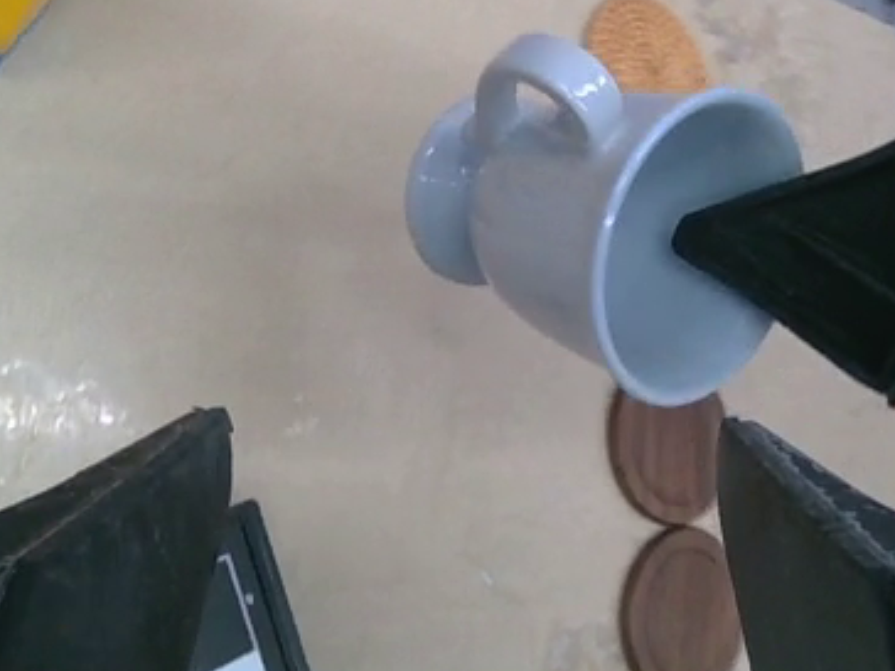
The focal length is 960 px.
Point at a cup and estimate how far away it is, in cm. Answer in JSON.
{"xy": [554, 183], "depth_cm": 24.0}
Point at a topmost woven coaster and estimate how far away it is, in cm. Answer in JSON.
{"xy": [638, 35], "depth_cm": 55.1}
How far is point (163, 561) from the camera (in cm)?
11.8
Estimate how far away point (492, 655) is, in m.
0.429
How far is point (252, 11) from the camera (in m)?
0.404
